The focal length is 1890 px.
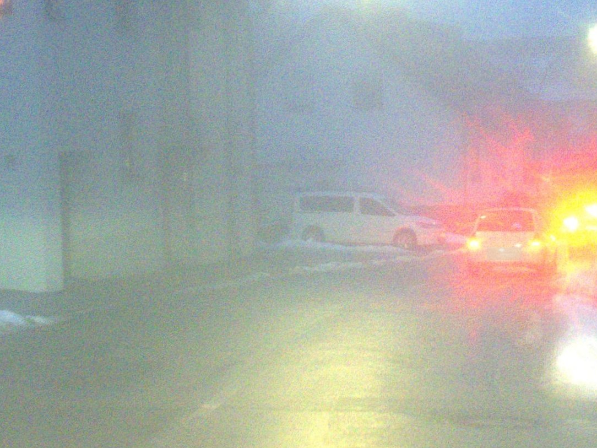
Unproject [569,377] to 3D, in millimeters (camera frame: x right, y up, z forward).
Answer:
(2146, -1203, 14900)

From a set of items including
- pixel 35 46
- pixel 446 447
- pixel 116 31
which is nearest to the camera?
pixel 446 447

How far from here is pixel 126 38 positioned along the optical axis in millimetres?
32861

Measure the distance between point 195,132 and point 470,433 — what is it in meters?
26.6

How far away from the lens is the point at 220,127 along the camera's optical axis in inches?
1601

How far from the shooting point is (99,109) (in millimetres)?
30860

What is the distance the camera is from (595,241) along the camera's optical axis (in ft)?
174

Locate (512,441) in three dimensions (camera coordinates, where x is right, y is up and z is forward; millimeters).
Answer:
(1355, -1369, 11945)

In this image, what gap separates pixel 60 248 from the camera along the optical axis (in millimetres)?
28477

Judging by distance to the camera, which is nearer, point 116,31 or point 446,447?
point 446,447

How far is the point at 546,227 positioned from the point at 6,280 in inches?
511

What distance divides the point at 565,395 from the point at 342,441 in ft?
11.2

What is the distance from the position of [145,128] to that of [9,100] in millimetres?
6709

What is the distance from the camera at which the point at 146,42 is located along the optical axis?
1349 inches

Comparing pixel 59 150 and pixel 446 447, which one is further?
pixel 59 150

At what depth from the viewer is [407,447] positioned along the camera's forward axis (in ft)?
37.6

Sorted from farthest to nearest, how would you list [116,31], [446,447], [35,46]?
[116,31]
[35,46]
[446,447]

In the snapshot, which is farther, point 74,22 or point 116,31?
point 116,31

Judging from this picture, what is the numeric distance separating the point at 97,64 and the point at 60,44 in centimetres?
236

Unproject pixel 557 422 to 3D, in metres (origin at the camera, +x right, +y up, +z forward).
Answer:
(1.83, -1.39, 13.34)

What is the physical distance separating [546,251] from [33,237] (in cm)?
1273

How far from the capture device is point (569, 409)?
1371cm

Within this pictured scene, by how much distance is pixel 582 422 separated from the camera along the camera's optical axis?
1340 cm
